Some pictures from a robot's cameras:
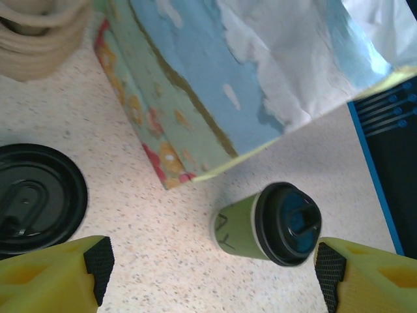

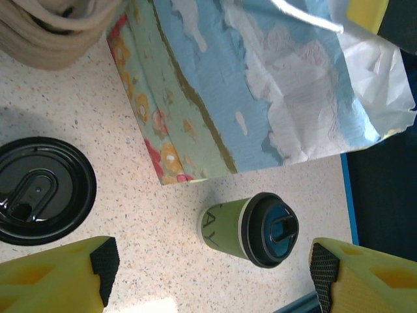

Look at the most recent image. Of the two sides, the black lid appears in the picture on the left.
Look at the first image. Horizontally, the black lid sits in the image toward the right.
